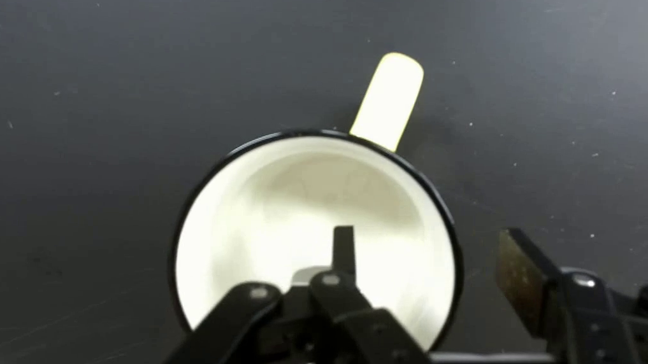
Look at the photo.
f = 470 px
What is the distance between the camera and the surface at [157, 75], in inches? 9.2 inches from the camera.
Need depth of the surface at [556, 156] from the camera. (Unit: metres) 0.219 metres or so.
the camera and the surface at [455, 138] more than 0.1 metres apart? yes
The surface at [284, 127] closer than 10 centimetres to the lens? no
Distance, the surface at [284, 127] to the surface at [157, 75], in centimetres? Around 6.6 centimetres.
